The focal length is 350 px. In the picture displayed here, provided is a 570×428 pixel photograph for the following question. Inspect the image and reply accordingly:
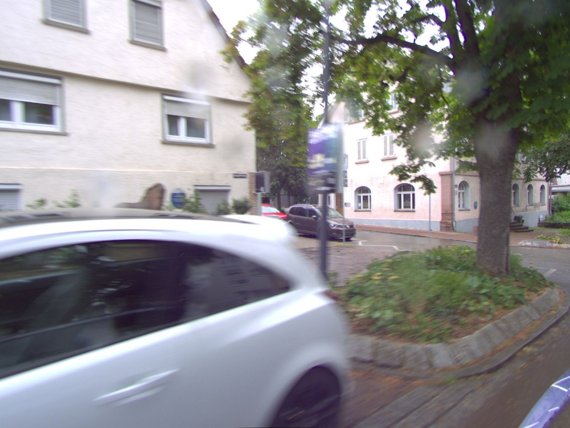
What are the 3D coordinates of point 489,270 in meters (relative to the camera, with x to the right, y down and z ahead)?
(3.97, 1.05, 6.95)

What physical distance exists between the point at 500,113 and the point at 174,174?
27.9 ft

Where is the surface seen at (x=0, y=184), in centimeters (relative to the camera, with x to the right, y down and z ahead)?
(-681, -67, 834)

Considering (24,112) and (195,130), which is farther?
(195,130)

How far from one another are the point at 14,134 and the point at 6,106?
790 mm

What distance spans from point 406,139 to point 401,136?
1.26 feet

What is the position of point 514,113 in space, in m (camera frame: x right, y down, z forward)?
(4.10, -1.71, 6.35)

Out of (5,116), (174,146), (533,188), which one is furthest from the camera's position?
(533,188)

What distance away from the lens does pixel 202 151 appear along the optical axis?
1130 centimetres

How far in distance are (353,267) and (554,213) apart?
106 ft

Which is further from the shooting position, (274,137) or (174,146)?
(174,146)

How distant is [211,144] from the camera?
11400 mm

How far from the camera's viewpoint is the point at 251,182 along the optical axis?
12273mm

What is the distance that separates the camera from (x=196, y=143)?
36.5ft

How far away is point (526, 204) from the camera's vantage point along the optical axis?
27.8m

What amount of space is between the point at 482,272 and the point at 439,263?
0.99 meters

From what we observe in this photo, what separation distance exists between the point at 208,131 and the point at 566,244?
52.0 ft

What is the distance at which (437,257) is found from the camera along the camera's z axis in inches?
295

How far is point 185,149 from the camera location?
11003mm

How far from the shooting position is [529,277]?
6500 millimetres

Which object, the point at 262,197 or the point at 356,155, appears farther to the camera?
the point at 356,155

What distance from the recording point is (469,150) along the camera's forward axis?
7.45 metres

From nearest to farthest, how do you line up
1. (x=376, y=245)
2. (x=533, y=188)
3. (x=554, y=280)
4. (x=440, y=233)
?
(x=554, y=280) → (x=376, y=245) → (x=440, y=233) → (x=533, y=188)
